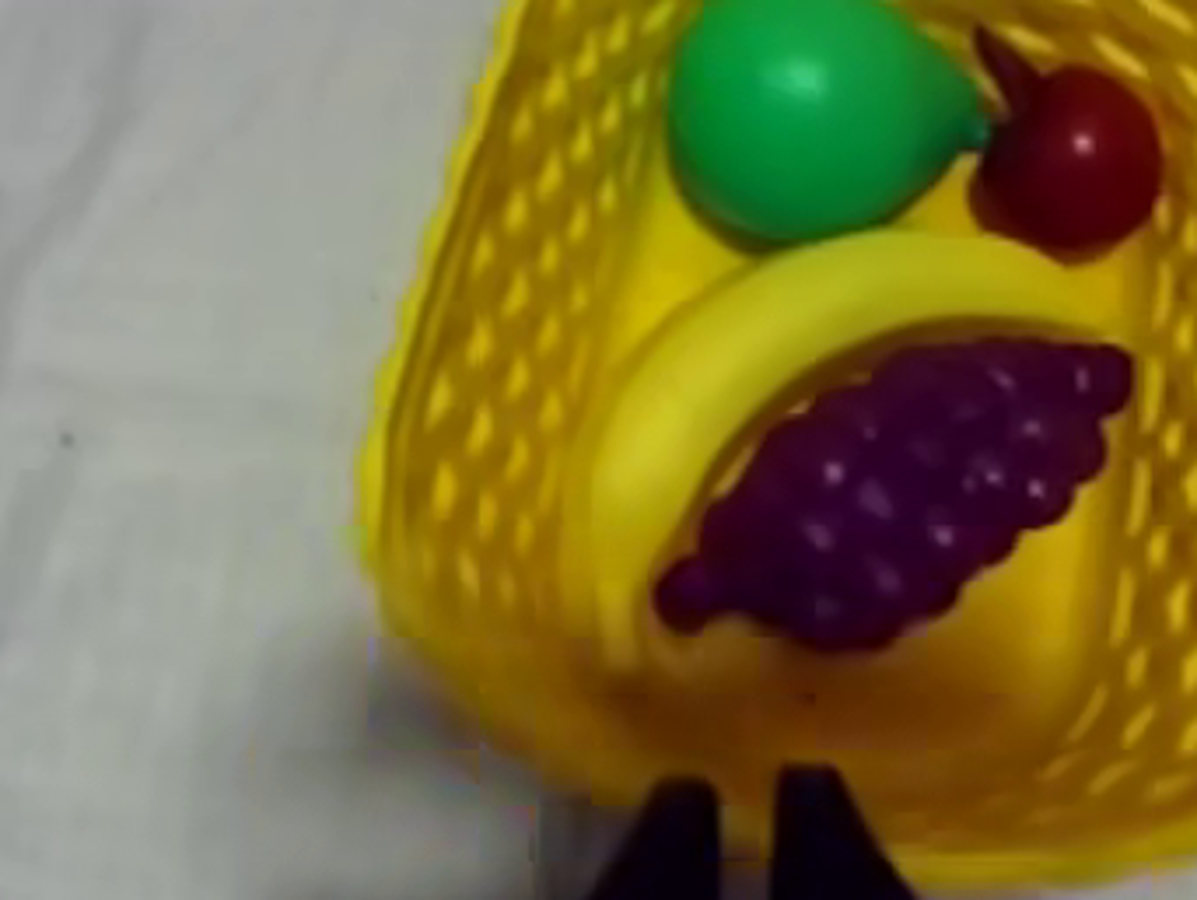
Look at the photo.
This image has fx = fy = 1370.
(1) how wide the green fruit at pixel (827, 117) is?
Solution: About 6.4 cm
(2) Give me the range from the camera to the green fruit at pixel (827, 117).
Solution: About 29.2 cm
